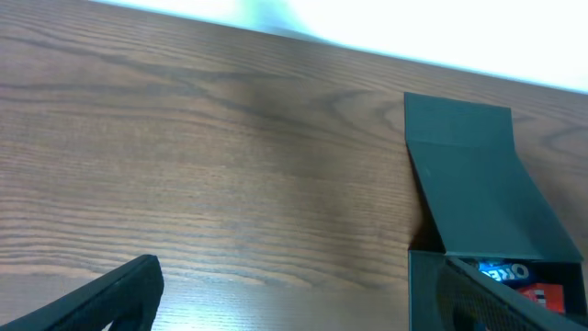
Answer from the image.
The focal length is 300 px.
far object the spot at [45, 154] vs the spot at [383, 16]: spot at [383, 16]
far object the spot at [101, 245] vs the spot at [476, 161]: spot at [476, 161]
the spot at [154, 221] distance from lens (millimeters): 366
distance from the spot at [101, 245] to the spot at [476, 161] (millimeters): 530
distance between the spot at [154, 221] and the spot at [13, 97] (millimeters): 230
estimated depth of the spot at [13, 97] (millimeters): 362
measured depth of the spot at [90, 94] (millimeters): 380
